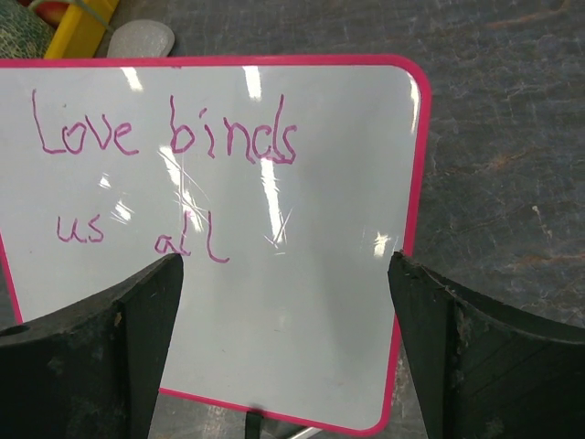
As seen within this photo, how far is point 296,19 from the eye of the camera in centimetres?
44.7

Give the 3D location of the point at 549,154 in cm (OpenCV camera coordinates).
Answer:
(25.1, -6.4, 34.3)

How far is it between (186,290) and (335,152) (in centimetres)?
15.7

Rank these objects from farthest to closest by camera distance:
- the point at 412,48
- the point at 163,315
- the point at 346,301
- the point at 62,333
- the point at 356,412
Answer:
the point at 412,48
the point at 356,412
the point at 346,301
the point at 163,315
the point at 62,333

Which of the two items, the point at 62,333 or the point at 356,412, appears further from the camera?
the point at 356,412

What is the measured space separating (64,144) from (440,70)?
37.3 cm

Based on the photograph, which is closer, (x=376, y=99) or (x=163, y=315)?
(x=163, y=315)

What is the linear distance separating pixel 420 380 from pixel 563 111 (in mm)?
370

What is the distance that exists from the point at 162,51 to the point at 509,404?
20.06 inches

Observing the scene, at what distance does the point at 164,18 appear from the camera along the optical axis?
1.613 ft

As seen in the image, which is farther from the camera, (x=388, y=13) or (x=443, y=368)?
(x=388, y=13)

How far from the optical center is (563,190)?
1.088ft

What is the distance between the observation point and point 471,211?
341 mm

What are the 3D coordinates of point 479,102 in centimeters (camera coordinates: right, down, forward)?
(19.8, -12.3, 37.1)

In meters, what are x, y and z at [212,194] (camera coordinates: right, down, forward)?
(-0.054, -0.018, 0.249)

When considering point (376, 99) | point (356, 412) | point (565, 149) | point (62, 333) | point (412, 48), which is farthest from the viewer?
point (412, 48)

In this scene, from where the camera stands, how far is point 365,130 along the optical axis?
21.2cm

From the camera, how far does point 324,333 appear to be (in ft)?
0.86

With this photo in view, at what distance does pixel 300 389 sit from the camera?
28.3 cm

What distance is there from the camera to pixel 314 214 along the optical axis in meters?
0.23

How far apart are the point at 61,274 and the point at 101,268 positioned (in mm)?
45

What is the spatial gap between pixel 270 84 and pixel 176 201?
0.348 feet

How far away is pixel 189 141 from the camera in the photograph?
9.50 inches
